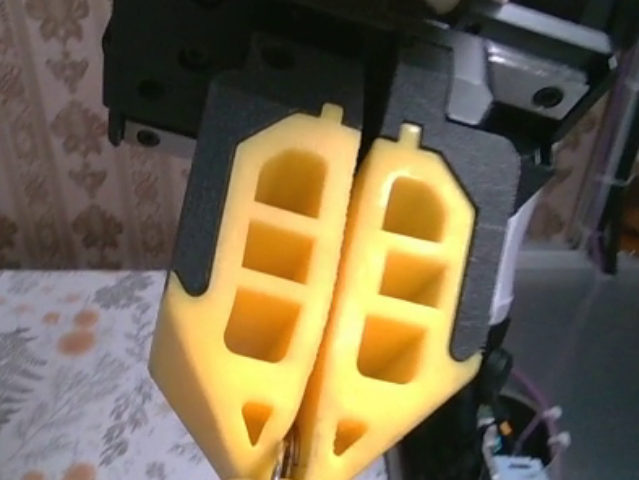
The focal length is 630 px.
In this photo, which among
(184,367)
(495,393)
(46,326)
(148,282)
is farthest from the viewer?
(148,282)

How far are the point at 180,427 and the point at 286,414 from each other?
1.628 ft

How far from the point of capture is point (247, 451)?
94 millimetres

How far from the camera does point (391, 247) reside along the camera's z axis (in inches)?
4.16

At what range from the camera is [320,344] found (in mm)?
103

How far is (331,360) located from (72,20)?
0.671 m

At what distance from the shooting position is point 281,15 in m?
0.117

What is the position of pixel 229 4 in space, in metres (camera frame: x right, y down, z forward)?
(-0.016, -0.042, 0.115)

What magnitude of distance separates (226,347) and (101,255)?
0.778 metres

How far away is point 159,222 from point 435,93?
2.357 ft

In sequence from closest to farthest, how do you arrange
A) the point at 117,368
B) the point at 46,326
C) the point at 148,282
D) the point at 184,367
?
the point at 184,367 → the point at 117,368 → the point at 46,326 → the point at 148,282

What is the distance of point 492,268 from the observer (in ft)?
0.359

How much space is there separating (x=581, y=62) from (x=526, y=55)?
11 mm

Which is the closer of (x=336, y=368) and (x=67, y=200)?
(x=336, y=368)

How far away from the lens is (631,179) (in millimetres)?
783

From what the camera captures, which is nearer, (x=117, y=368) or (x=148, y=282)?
(x=117, y=368)

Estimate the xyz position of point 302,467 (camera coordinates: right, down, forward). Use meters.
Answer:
(-0.003, 0.035, 0.095)

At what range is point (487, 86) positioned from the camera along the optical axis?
0.392 ft

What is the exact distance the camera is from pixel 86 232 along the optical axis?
0.801m

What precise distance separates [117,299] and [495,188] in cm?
65.6

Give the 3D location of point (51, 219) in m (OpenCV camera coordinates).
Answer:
(-0.348, -0.027, 0.788)

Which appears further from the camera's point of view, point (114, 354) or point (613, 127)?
point (613, 127)

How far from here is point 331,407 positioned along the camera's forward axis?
0.097 metres
